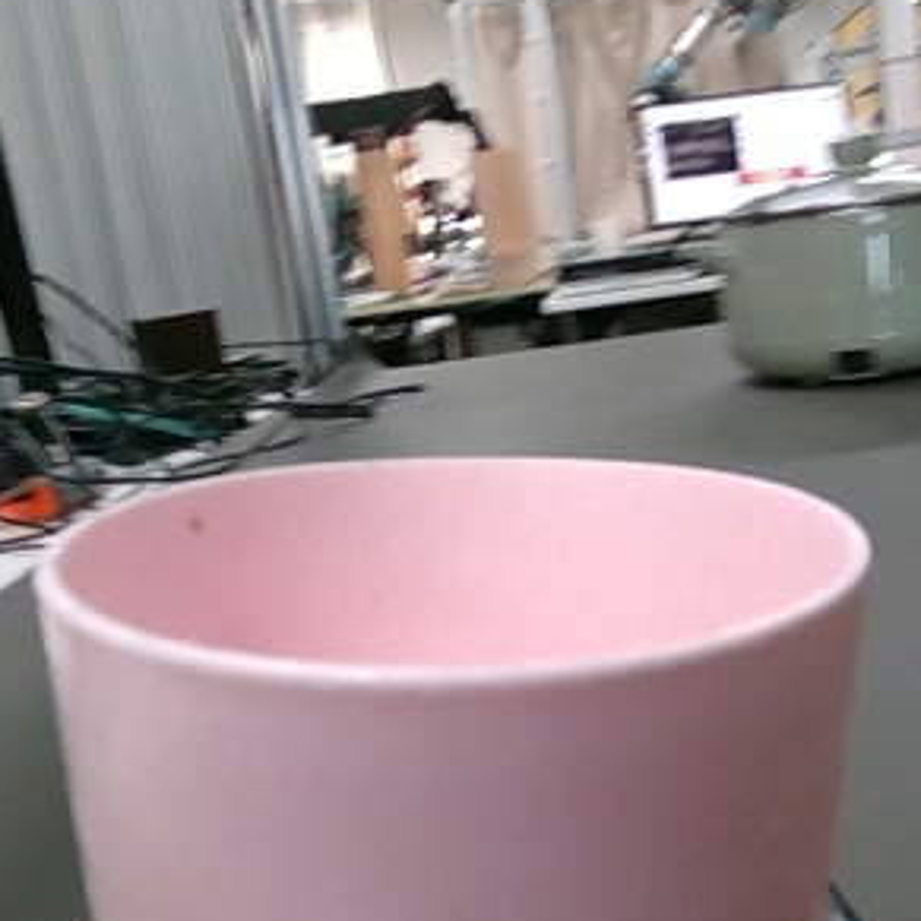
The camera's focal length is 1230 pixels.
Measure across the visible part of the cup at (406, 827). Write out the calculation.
Actual span ≈ 5.8 cm
Edge pixels: (77, 827), (833, 827)
Apparent span = 833 - 77 = 756 px
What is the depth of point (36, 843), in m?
0.366
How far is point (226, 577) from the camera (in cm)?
12.8
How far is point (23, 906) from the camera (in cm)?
32.8
